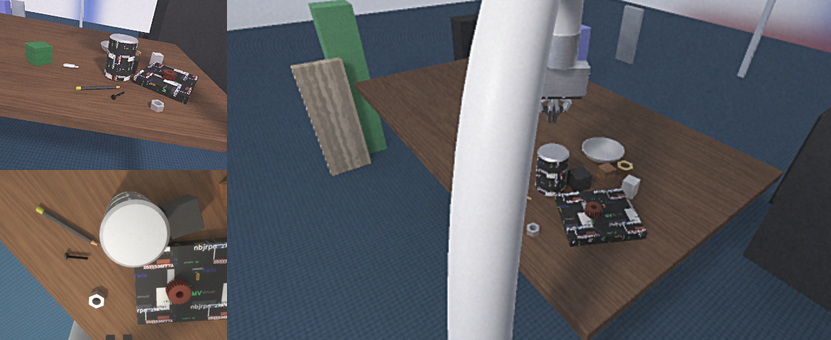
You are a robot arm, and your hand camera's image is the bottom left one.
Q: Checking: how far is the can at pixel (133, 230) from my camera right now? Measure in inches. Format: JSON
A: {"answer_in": 8.0}
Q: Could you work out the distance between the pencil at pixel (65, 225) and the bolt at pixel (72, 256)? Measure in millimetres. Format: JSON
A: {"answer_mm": 52}
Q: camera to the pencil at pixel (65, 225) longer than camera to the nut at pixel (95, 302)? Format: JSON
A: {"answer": false}
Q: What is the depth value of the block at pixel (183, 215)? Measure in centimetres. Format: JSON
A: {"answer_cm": 26.2}
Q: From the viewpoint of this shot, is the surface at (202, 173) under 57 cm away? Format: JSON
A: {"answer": true}
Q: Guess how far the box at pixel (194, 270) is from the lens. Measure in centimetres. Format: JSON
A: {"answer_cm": 31.6}
